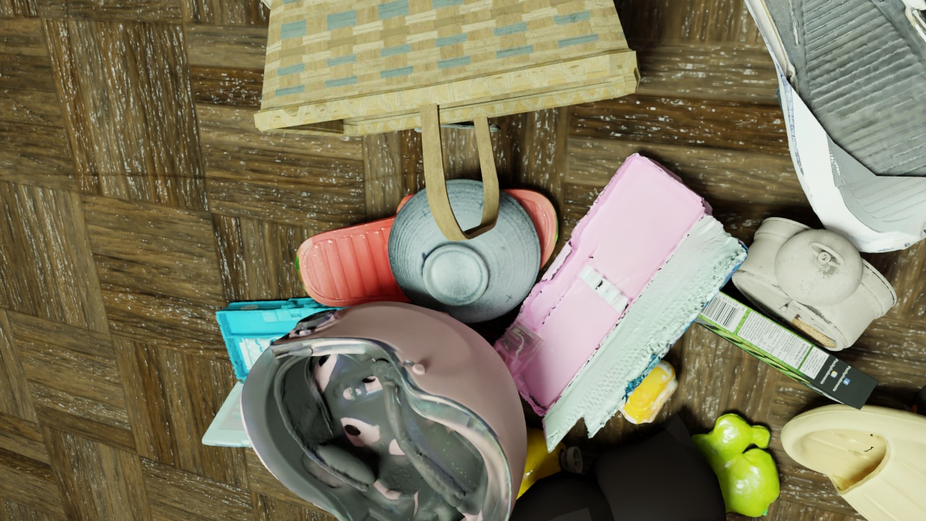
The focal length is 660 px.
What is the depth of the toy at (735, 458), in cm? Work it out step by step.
Opposite edges: (720, 416), (766, 513)
Real size across the view ≈ 9.9 cm
Size in the image = √((766 − 720)² + (513 − 416)²) = 107 px
Depth = focal length × real size / size in the image = 660 × 9.9 / 107 = 61.1 cm
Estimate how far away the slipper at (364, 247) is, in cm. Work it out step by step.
Opposite edges: (301, 280), (558, 223)
Real size across the view ≈ 24.8 cm
Size in the image = √((558 − 301)² + (280 − 223)²) = 263 px
Depth = focal length × real size / size in the image = 660 × 24.8 / 263 = 62.2 cm
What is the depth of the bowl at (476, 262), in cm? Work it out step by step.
Opposite edges: (387, 249), (541, 249)
Real size across the view ≈ 13.1 cm
Size in the image = 541 − 387 = 154 px
Depth = focal length × real size / size in the image = 660 × 13.1 / 154 = 56.1 cm
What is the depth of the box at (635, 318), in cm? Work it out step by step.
Opposite edges: (703, 197), (531, 407)
Real size across the view ≈ 21.9 cm
Size in the image = √((703 − 531)² + (407 − 197)²) = 271 px
Depth = focal length × real size / size in the image = 660 × 21.9 / 271 = 53.3 cm
